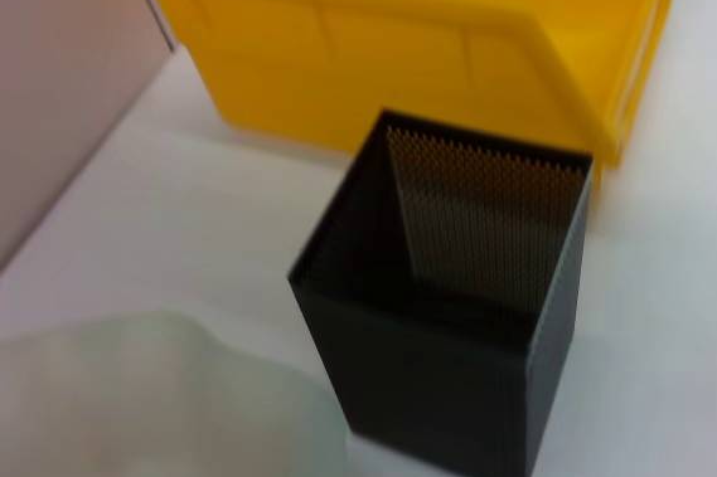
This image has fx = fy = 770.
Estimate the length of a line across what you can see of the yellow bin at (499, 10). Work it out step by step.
Actual span ~ 23.4 cm
Opposite edges: (173, 27), (662, 27)
Span in pixels = 662 - 173 = 489 px
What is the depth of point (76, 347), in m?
0.287
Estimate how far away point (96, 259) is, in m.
0.377
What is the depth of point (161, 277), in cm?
36.4
